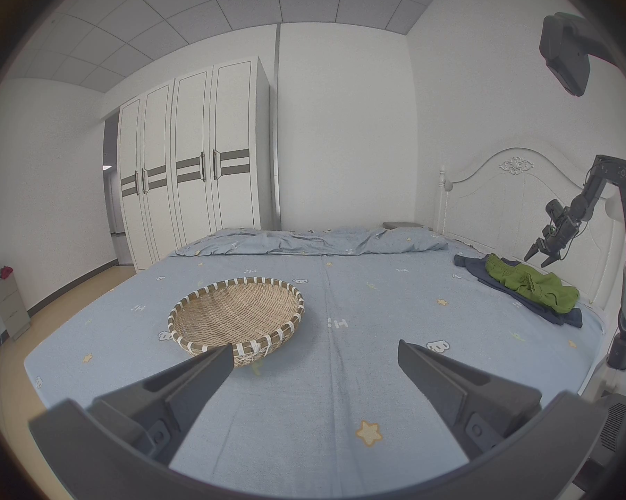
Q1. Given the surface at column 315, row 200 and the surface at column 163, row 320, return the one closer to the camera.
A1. The surface at column 163, row 320

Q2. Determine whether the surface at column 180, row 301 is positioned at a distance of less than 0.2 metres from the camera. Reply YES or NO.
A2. NO

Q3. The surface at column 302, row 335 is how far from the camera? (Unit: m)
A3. 0.357 metres

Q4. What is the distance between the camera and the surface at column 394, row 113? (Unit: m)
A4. 1.598 metres

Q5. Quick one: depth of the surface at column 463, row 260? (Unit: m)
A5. 0.688 metres

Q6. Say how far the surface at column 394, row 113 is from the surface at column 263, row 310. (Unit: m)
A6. 2.275 metres

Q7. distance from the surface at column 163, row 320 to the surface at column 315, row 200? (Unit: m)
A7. 1.716 metres

